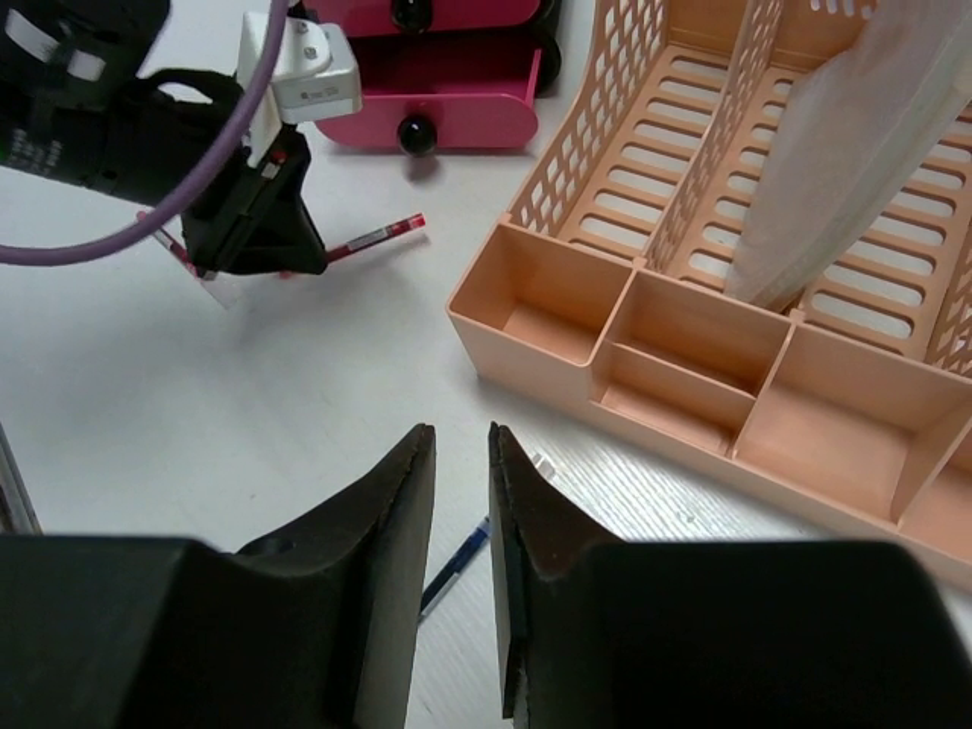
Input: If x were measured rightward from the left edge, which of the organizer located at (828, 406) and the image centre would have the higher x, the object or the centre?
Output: The object
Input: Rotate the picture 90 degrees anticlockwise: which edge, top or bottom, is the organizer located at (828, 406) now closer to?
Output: Top
